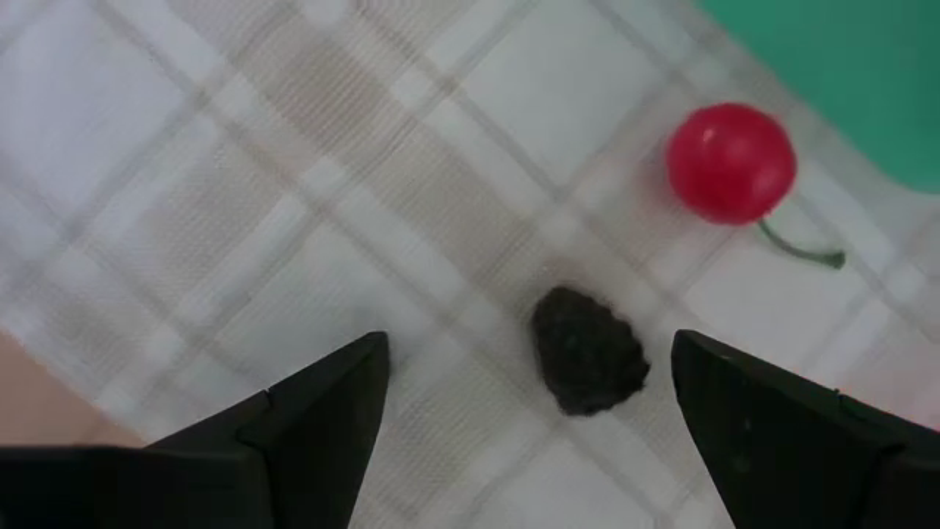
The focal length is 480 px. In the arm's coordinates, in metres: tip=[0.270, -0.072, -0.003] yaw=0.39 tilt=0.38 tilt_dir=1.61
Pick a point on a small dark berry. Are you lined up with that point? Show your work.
Small dark berry: pixel (589, 350)
Going straight down, the gripper lands at: (518, 352)
Error right in the image ≈ 0.011 m
Error up in the image ≈ 0.003 m
Image right, in the arm's axes = (cos(yaw), sin(yaw)) = (cos(0.39), sin(0.39)) = (0.925, 0.380)
Image up, in the arm's axes = (-sin(yaw), cos(yaw)) = (-0.380, 0.925)
Move = error right × image right + error up × image up = 0.011 × (0.925, 0.380) + 0.003 × (-0.380, 0.925) = (0.009, 0.007) m
Goal = tip + move = (0.270, -0.072) + (0.009, 0.007) = (0.279, -0.065) m
Distance to move = √(0.009² + 0.007²) = 0.011 m
Lined up (within 0.02 m)? 0.011 < 0.02, so yes
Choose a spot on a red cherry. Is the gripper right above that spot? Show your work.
Red cherry: pixel (733, 162)
Going straight down, the gripper lands at: (518, 352)
Error right in the image ≈ 0.039 m
Error up in the image ≈ 0.040 m
Image right, in the arm's axes = (cos(yaw), sin(yaw)) = (cos(0.39), sin(0.39)) = (0.925, 0.380)
Image up, in the arm's axes = (-sin(yaw), cos(yaw)) = (-0.380, 0.925)
Move = error right × image right + error up × image up = 0.039 × (0.925, 0.380) + 0.040 × (-0.380, 0.925) = (0.021, 0.052) m
Goal = tip + move = (0.270, -0.072) + (0.021, 0.052) = (0.291, -0.020) m
Distance to move = √(0.021² + 0.052²) = 0.056 m
Lined up (within 0.02 m)? 0.056 ≥ 0.02, so no
